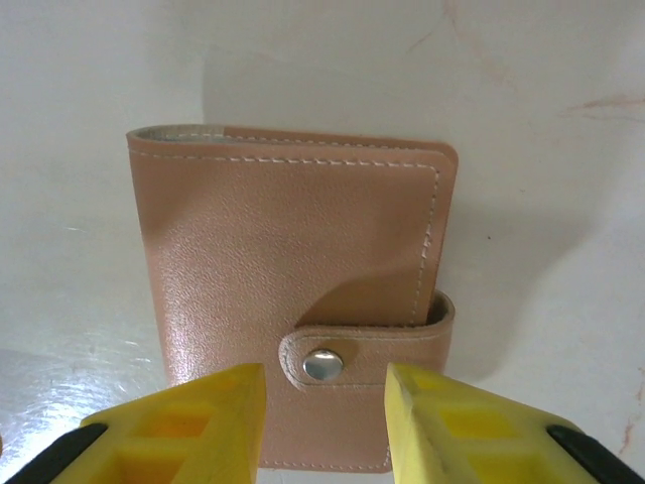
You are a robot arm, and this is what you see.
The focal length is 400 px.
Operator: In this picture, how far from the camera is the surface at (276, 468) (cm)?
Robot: Its depth is about 13 cm.
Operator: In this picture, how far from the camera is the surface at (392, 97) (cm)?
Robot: Its depth is about 9 cm.
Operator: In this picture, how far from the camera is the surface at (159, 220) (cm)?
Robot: Its depth is about 9 cm.
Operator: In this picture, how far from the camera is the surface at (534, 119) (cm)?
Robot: Its depth is about 9 cm.
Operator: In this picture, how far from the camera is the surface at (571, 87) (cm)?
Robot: Its depth is about 9 cm.
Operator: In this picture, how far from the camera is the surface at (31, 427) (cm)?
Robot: Its depth is about 16 cm.
